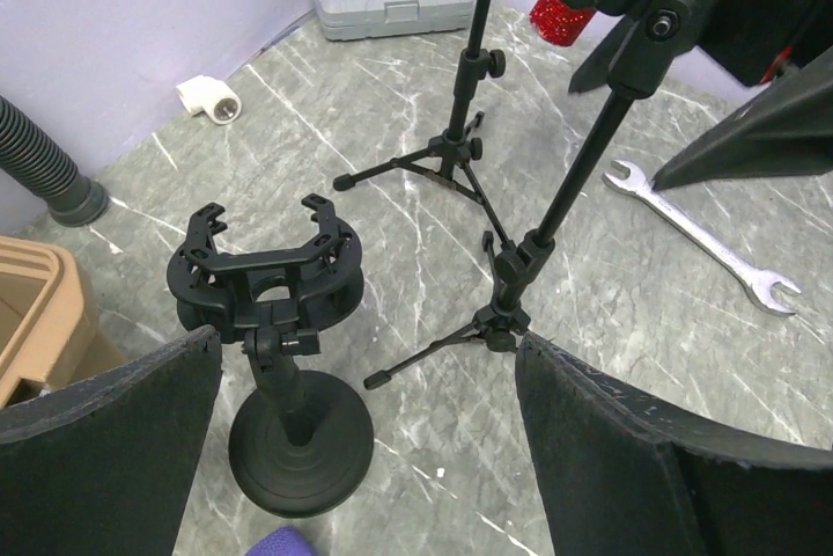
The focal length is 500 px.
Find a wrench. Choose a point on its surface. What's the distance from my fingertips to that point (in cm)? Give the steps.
Where the fingertips would meet: pixel (368, 340), depth ≈ 14.9 cm
Wrench: pixel (698, 238), depth ≈ 50.7 cm
Forward = object depth - fingertip depth = 50.7 - 14.9 = 35.8 cm
Right of the fingertips ≈ 32.3 cm
Down from the fingertips ≈ -6.2 cm
Total distance = √(forward² + right² + down²) = √(35.8² + 32.3² + (-6.2)²) = 48.6 cm
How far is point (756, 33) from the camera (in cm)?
23.1
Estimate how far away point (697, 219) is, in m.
0.526
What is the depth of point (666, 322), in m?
0.460
